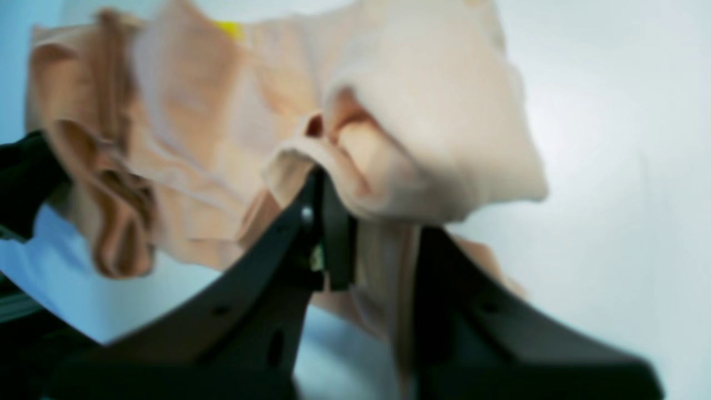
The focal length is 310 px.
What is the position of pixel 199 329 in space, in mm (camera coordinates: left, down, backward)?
(28, 23, -53)

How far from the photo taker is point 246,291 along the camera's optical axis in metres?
0.06

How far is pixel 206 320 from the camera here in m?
0.06

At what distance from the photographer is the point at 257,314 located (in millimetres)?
62

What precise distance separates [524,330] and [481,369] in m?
0.02

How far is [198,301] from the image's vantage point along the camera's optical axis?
0.06m

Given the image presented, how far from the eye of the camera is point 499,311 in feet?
0.20

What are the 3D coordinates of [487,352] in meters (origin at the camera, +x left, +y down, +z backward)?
(-0.023, 0.027, -0.053)

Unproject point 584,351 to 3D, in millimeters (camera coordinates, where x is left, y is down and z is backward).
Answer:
(-37, 25, -49)

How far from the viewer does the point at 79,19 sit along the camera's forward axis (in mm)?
296

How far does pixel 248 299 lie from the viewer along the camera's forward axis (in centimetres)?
6.2

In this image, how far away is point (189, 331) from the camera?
0.05 meters

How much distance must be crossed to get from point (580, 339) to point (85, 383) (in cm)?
7.5

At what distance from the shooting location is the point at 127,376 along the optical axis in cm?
3.8
